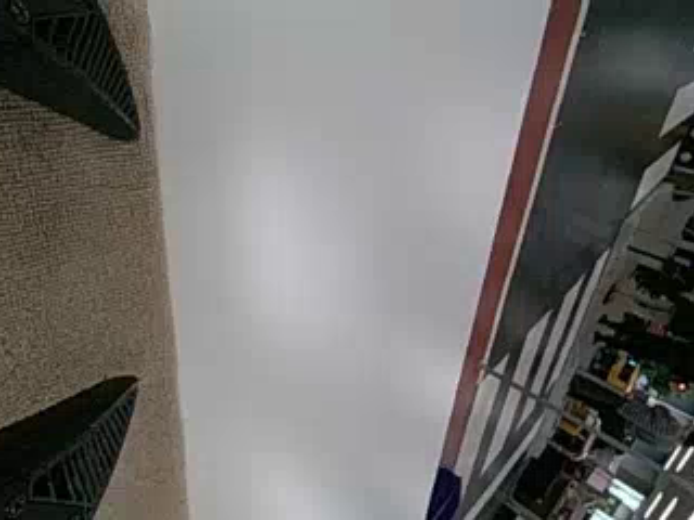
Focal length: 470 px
point [29, 187] distance from viewpoint: 16 centimeters
depth reading for point [5, 354]: 17 centimeters
point [588, 252]/point [198, 295] farther from lens: point [588, 252]
point [382, 94] vs point [419, 399] farther: point [419, 399]
